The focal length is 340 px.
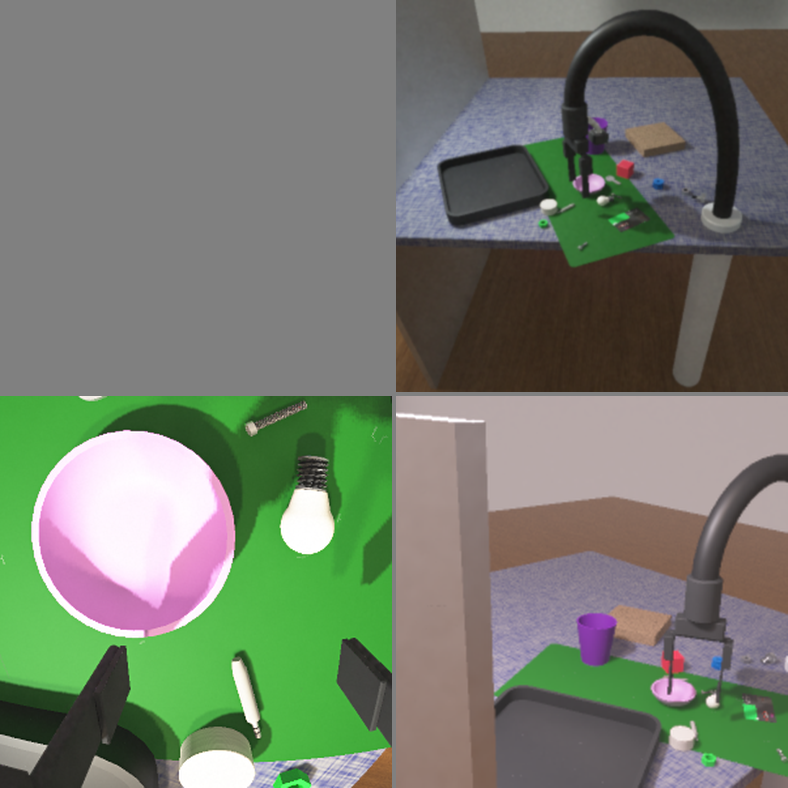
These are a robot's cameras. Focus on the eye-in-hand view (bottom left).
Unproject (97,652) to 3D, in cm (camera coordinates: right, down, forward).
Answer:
(-4.9, 3.1, 16.6)

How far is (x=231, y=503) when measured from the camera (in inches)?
5.74

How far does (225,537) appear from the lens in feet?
0.42

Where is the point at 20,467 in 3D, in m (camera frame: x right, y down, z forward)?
(-0.084, -0.056, 0.141)

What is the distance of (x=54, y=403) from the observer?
132 mm

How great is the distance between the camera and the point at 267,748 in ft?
0.60

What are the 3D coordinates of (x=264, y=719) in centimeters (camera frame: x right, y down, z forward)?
(3.6, 7.0, 17.7)

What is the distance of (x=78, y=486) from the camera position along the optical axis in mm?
133

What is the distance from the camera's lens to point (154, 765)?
183mm

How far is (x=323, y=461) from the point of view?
0.13 m

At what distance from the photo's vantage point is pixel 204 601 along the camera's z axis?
13.4 cm

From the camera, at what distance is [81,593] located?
14.2 centimetres
